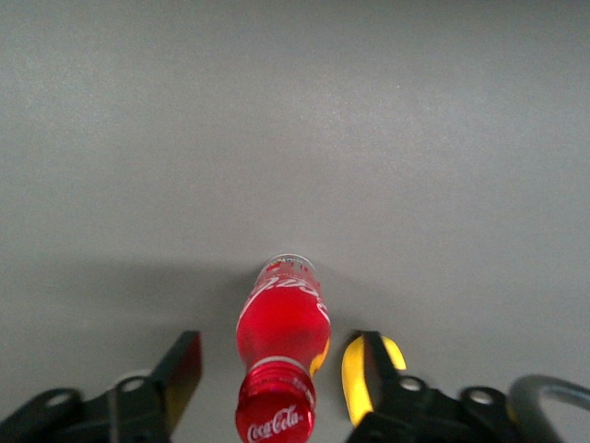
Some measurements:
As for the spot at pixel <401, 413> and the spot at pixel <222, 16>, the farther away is the spot at pixel <222, 16>.
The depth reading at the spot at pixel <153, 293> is 0.297 m.
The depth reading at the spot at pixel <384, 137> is 0.291 m.
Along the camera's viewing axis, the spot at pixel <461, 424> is 0.091 m out.
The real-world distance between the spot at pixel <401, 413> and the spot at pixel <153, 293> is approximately 0.258 m.
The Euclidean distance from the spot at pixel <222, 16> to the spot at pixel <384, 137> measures 0.162 m.
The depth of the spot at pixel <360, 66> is 0.286 m.
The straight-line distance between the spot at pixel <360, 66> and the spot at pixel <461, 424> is 0.264 m.
